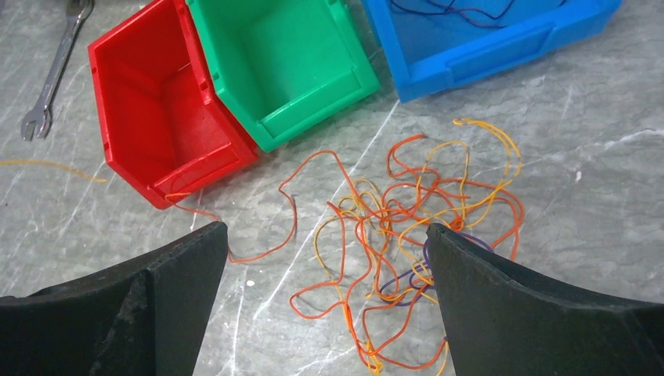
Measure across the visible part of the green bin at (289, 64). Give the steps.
Actual size ≈ 12.2 cm
Opposite edges: (213, 82), (352, 24)
Size in the image = √((352 − 213)² + (82 − 24)²) = 151 px
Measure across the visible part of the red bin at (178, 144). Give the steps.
Actual size ≈ 18.4 cm
Opposite edges: (117, 26), (199, 189)
Size in the image = √((199 − 117)² + (189 − 26)²) = 182 px
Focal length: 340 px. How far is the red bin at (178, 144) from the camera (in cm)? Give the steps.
Distance from the camera = focal length × actual size / size in the image = 340 × 18.4 / 182 = 34.4 cm
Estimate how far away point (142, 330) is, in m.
0.085
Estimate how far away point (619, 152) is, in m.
0.249
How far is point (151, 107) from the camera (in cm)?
38.3
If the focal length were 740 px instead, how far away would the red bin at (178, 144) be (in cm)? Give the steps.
Distance from the camera = focal length × actual size / size in the image = 740 × 18.4 / 182 = 74.8 cm
